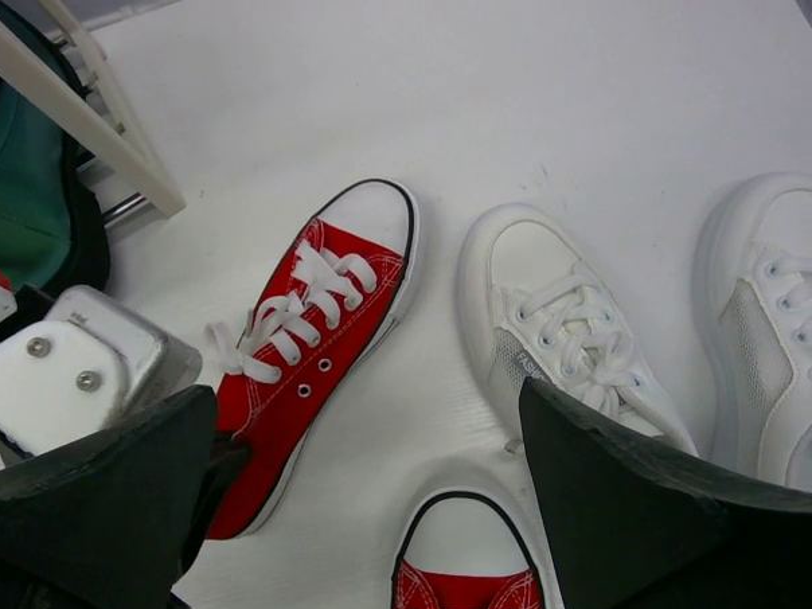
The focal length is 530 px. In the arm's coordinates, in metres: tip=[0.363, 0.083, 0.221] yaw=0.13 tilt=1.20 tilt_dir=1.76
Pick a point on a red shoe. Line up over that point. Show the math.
Red shoe: pixel (467, 578)
Spot straight below the gripper: (428, 455)
Gap right in the picture ~ 0.021 m
Gap up in the picture ~ -0.066 m
Picture right, in the arm's axes = (cos(yaw), sin(yaw)) = (cos(0.13), sin(0.13)) = (0.992, 0.130)
Picture up, in the arm's axes = (-sin(yaw), cos(yaw)) = (-0.130, 0.992)
Move = gap right * picture right + gap up * picture up = 0.021 * (0.992, 0.130) + (-0.066) * (-0.130, 0.992) = (0.029, -0.063) m
Goal = tip + move = (0.363, 0.083) + (0.029, -0.063) = (0.392, 0.020) m
Distance to move = sqrt(0.029**2 + (-0.063)**2) = 0.069 m
Lined up already (within 0.02 m)? 0.069 >= 0.02, so no
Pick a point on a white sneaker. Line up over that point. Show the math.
White sneaker: pixel (538, 315)
Spot straight below the gripper: (428, 455)
Gap right in the picture ~ 0.067 m
Gap up in the picture ~ 0.066 m
Picture right, in the arm's axes = (cos(yaw), sin(yaw)) = (cos(0.13), sin(0.13)) = (0.992, 0.130)
Picture up, in the arm's axes = (-sin(yaw), cos(yaw)) = (-0.130, 0.992)
Move = gap right * picture right + gap up * picture up = 0.067 * (0.992, 0.130) + 0.066 * (-0.130, 0.992) = (0.058, 0.074) m
Goal = tip + move = (0.363, 0.083) + (0.058, 0.074) = (0.421, 0.157) m
Distance to move = sqrt(0.058**2 + 0.074**2) = 0.094 m
Lined up already (within 0.02 m)? 0.094 >= 0.02, so no
